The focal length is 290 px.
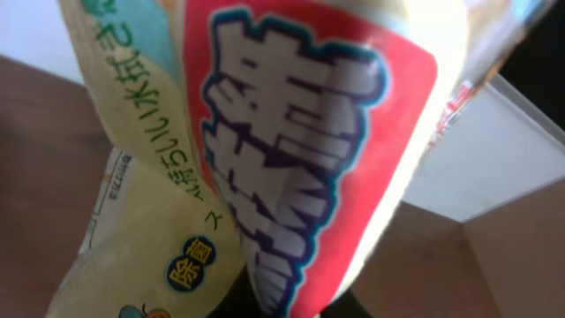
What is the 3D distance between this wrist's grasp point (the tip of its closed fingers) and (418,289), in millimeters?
740

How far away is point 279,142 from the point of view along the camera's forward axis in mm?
63

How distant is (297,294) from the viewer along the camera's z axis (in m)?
0.070

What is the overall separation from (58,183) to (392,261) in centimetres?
68.0

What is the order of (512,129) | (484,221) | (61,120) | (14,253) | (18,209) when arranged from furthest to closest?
1. (484,221)
2. (512,129)
3. (61,120)
4. (18,209)
5. (14,253)

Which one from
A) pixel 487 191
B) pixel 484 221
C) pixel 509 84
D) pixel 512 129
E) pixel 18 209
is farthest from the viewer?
pixel 484 221

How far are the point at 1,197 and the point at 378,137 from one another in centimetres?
45.9

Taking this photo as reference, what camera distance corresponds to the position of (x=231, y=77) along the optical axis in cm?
6.5

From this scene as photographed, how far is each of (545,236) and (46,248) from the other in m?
1.144

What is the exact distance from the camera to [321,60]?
5.6 centimetres

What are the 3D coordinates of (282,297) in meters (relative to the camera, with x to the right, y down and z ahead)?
(-0.001, 0.035, 0.072)

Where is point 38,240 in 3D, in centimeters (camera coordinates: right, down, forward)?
(-29.4, 9.7, 33.8)

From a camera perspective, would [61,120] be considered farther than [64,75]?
No

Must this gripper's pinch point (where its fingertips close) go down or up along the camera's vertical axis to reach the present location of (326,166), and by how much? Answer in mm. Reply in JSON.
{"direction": "up", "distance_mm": 32}

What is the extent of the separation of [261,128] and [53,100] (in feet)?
1.711

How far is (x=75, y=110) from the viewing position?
44.9cm

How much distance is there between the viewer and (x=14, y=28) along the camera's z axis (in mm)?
403

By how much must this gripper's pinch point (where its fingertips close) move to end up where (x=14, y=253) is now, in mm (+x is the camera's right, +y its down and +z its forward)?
(-304, 73, 225)

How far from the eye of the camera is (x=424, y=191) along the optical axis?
79.5cm

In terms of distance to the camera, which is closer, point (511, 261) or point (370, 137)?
point (370, 137)

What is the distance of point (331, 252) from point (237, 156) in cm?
3.2

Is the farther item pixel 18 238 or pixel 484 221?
pixel 484 221

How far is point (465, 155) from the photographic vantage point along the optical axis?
680 millimetres

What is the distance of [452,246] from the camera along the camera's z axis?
2.962 feet

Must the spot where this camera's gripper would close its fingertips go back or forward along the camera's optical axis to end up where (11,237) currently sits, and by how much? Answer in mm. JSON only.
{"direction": "forward", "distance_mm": 232}

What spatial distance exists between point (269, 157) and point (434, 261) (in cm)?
89.8

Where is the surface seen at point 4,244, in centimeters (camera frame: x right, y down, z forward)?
(-31.5, 9.5, 32.0)
